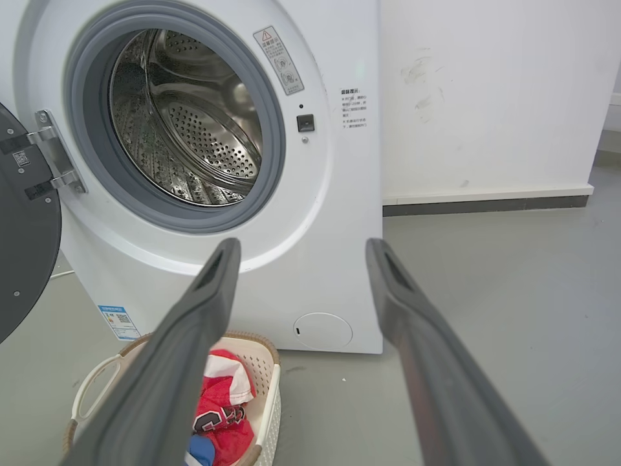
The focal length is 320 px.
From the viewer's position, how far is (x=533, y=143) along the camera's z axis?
3.148ft

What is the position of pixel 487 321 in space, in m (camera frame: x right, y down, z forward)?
(0.391, 0.197, 0.712)

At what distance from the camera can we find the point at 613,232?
2.990ft

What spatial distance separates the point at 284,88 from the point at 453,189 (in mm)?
825

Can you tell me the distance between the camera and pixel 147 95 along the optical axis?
0.769m

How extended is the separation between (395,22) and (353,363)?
0.869 meters

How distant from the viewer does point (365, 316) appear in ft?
1.912

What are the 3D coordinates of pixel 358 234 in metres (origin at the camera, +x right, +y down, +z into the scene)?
(0.072, 0.002, 0.488)

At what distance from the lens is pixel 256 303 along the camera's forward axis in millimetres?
598

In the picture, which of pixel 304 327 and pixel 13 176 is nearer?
pixel 13 176

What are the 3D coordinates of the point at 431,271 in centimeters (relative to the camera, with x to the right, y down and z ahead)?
(32.6, 10.4, 87.4)

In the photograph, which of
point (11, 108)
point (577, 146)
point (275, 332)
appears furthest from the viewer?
point (577, 146)

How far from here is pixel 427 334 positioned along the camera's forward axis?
0.242 feet

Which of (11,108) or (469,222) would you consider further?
(469,222)

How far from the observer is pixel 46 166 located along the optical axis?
47.5cm

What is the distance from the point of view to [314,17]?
0.346 metres

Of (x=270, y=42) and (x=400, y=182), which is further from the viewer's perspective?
(x=400, y=182)

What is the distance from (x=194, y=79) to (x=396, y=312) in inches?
33.18

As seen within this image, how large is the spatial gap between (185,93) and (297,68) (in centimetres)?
52.2

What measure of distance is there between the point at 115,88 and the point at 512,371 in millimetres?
876

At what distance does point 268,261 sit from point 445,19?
2.639 feet

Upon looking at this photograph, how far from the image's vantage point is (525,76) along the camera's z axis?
87.6cm

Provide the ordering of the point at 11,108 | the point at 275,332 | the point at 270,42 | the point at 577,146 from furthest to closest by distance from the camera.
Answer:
the point at 577,146
the point at 275,332
the point at 11,108
the point at 270,42
